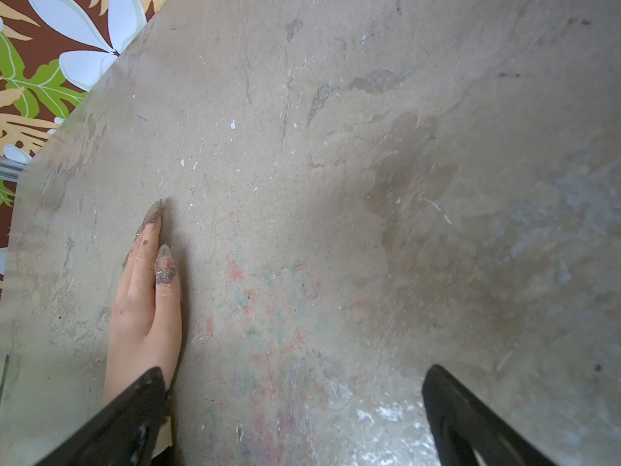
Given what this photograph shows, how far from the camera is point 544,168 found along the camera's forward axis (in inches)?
4.91

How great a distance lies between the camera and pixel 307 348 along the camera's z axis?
16.6 centimetres

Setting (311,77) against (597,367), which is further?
(311,77)

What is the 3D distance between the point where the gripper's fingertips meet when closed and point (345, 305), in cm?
7.0

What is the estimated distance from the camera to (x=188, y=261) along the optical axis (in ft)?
0.764

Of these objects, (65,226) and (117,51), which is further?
(117,51)

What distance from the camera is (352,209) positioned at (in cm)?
16.5

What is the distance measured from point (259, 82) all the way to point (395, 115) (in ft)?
0.407

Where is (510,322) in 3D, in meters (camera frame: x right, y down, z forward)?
(0.088, 0.037, 0.123)

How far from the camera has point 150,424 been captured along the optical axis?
82mm

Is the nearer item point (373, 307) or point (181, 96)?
point (373, 307)

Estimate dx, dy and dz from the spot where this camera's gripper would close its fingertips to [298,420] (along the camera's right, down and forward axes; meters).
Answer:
(-0.002, 0.058, 0.067)

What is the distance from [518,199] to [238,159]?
0.616 feet

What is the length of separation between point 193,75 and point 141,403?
0.958ft

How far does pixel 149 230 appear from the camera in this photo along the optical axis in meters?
0.236

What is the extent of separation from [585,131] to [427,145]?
6.1cm

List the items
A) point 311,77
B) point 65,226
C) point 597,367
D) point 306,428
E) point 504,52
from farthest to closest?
point 65,226, point 311,77, point 306,428, point 504,52, point 597,367

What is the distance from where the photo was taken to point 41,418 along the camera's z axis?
0.337 metres

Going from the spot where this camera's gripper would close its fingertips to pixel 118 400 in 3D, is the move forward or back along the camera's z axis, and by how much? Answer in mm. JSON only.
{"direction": "back", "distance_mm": 24}

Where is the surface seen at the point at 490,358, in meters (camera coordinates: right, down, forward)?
(0.080, 0.053, 0.124)

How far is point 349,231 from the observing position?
0.164 m

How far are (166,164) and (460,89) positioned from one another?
269 mm

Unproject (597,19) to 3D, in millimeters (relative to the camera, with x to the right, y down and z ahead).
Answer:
(125, -87, 124)

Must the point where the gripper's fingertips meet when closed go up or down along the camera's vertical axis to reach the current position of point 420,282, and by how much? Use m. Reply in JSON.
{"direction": "up", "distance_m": 0.026}

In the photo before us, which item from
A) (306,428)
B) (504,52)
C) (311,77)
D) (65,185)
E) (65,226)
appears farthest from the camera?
(65,185)

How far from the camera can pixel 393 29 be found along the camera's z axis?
16.9cm

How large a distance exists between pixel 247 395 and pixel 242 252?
9.5 centimetres
